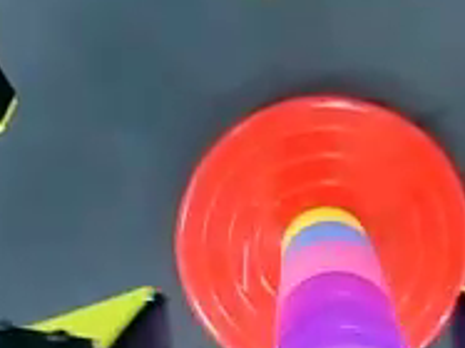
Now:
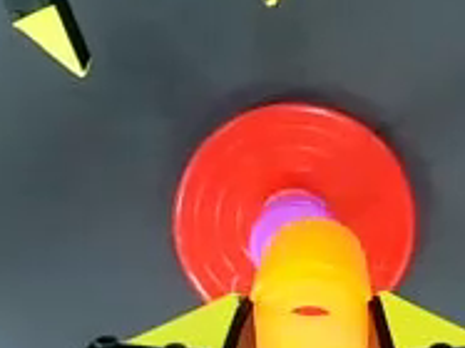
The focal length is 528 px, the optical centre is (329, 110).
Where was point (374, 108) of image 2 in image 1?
[411, 92]
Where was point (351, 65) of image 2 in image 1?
[379, 42]
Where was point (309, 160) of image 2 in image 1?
[339, 169]
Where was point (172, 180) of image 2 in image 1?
[174, 201]
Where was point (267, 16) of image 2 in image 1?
out of view
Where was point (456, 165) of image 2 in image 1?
out of view
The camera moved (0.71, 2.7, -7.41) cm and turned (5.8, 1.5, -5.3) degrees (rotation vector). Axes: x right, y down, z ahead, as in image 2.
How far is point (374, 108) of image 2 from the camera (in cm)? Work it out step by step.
Match in image 1: (411, 92)
Lens distortion: small
With the camera's turn undone = (411, 92) rotated by (-5.8, -1.5, 5.3) degrees = (396, 152)
Parallax in y = 152 - 108 = 44 px
Pixels from centre = 152 - 110 = 42 px
Depth = (focal length * move down - pixels from centre * move ahead) / parallax = (528 * 2.7 - 42 * (-7.41)) / 44 = (1425.6 - (-311.22)) / 44 = 1736.82 / 44 = 39.5 cm
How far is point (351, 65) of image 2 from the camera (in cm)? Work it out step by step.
Match in image 1: (379, 42)
Lens distortion: small
With the camera's turn undone = (379, 42) rotated by (-5.8, -1.5, 5.3) degrees = (368, 100)
Parallax in y = 100 - 65 = 35 px
Pixels from centre = 100 - 110 = -10 px
Depth = (focal length * move down - pixels from centre * move ahead) / parallax = (528 * 2.7 - (-10) * (-7.41)) / 35 = (1425.6 - 74.1) / 35 = 1351.5 / 35 = 38.6 cm
